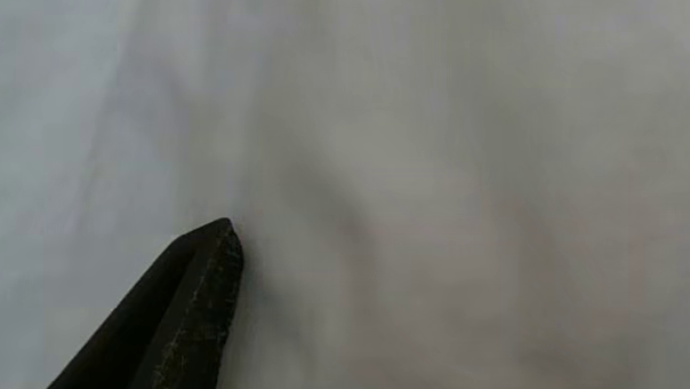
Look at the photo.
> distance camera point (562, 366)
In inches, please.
Around 4.2 inches
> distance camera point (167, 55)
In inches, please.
Around 5.6 inches
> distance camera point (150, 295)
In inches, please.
Around 4.2 inches
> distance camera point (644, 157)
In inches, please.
Around 4.7 inches
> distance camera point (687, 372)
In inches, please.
Around 4.4 inches
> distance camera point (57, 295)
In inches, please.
Around 5.6 inches
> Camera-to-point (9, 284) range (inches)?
Around 5.8 inches
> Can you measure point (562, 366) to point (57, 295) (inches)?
Around 3.6 inches
